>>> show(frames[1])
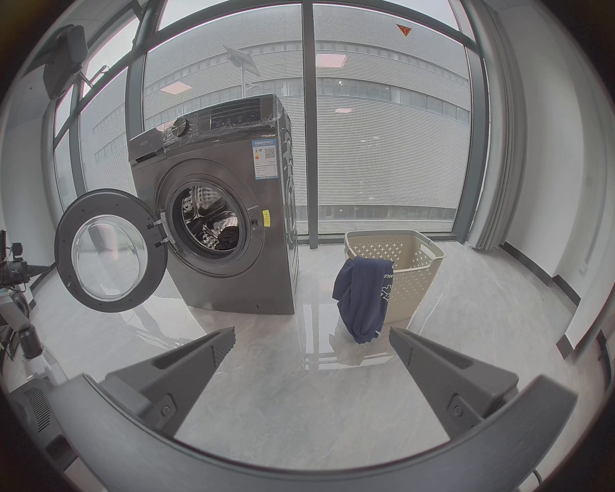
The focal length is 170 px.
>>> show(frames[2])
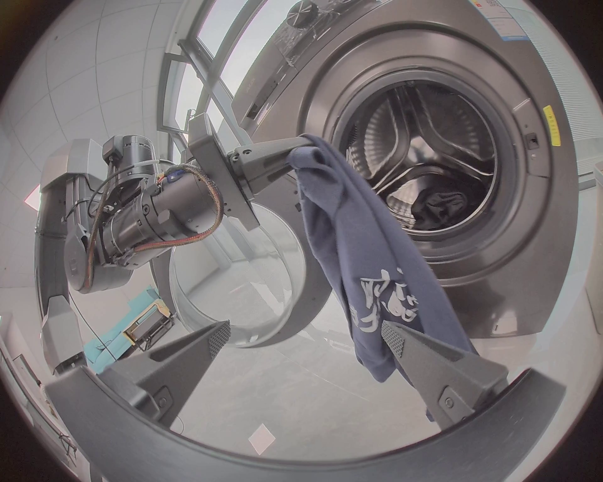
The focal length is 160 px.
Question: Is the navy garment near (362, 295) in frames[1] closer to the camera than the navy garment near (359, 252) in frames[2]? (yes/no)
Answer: No

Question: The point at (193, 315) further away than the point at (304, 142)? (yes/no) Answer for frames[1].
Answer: No

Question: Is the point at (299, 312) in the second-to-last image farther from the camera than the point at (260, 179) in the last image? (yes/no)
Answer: Yes

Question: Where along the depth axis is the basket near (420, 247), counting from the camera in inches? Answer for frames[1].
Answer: Roughly 26.7 in

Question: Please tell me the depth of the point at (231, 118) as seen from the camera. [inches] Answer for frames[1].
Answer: Roughly 14.0 in

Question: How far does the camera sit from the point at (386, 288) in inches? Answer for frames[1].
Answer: Roughly 19.4 in

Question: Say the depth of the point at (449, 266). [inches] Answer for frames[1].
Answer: Roughly 39.3 in

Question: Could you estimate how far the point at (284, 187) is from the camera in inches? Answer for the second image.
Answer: Roughly 12.1 in

